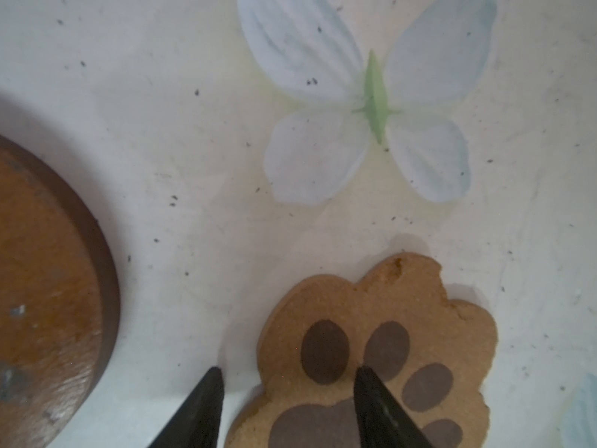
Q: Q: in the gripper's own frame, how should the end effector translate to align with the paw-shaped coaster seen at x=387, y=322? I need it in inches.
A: 1.6 in to the right / 0.5 in up
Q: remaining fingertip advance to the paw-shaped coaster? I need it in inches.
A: 0.6 in
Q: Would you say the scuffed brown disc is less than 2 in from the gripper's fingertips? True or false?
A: false
